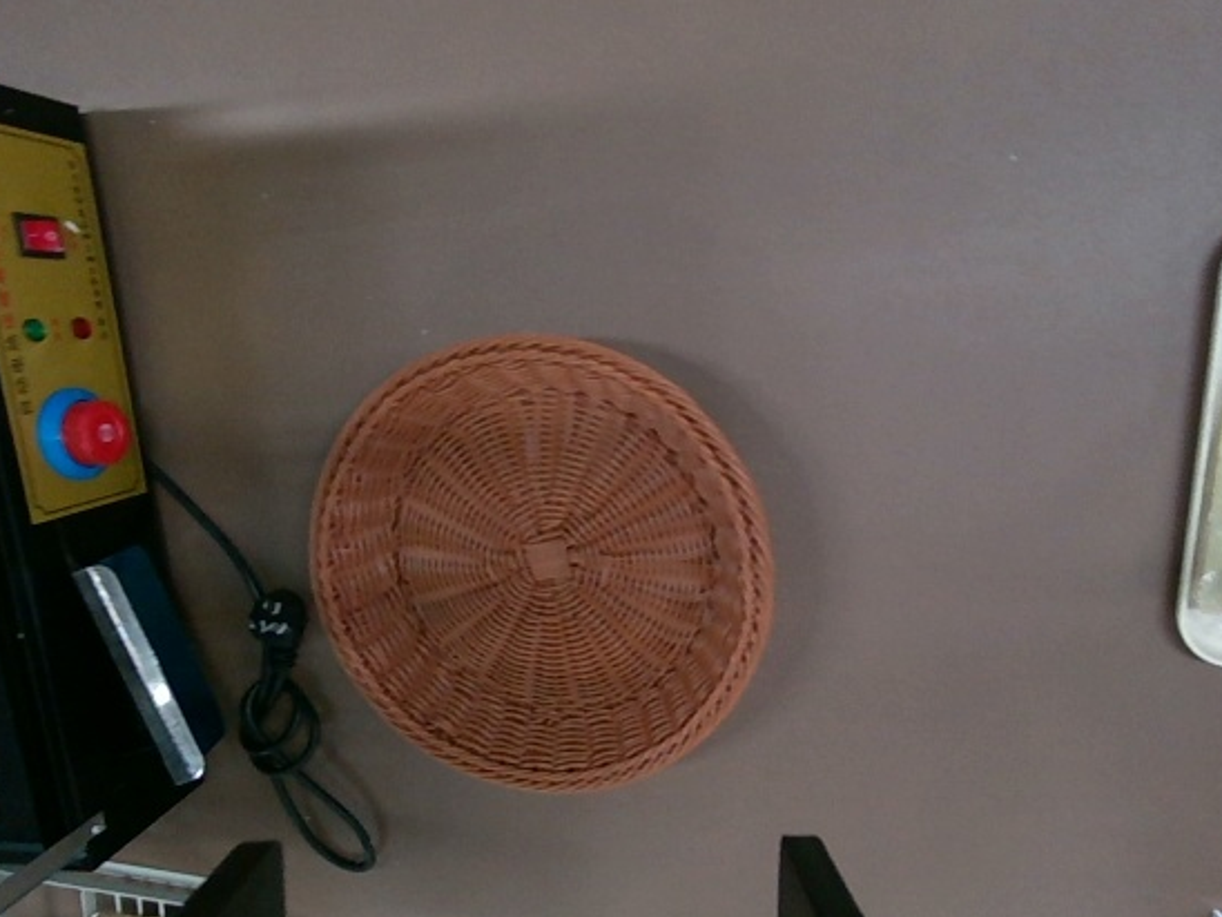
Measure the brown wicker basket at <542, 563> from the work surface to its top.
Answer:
About 0.056 m
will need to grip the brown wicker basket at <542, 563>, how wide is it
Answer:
About 0.288 m
